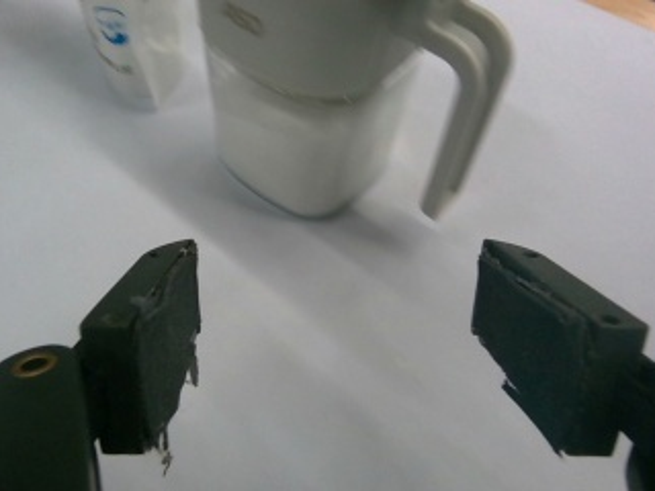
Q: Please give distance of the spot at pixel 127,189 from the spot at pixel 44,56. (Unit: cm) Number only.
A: 11.8
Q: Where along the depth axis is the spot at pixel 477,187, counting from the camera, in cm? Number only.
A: 22.3
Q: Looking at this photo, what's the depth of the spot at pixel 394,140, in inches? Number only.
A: 9.0
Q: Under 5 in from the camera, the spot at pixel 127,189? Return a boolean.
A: False
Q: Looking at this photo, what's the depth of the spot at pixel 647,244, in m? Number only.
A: 0.214
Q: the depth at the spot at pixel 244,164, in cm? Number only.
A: 19.0
